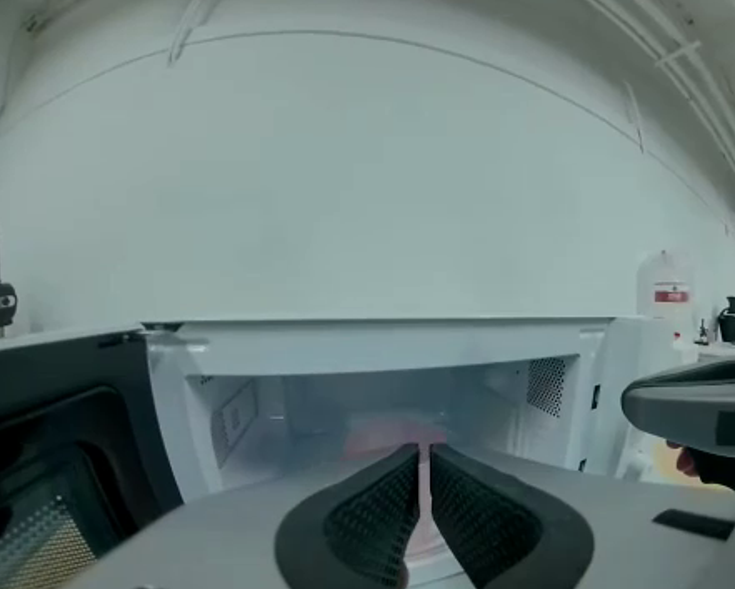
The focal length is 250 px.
(1) Which is further off, the spot at (x=502, y=401) or the spot at (x=387, y=119)?
Solution: The spot at (x=387, y=119) lies farther out.
(2) How far apart are the spot at (x=437, y=122) and the spot at (x=380, y=422) in real space, point to point, in m?
Solution: 0.992 m
(3) Give the depth of the spot at (x=437, y=122) relative to the camera. (in m)
Solution: 0.830 m.
(4) I'm trying to figure out if the spot at (x=380, y=422) or the spot at (x=285, y=371) is closer to the camera. Which?
Solution: The nearer one is the spot at (x=285, y=371).
(5) Compute the depth of the spot at (x=584, y=439) in camera coordinates. (in m)
Solution: Close to 0.149 m.
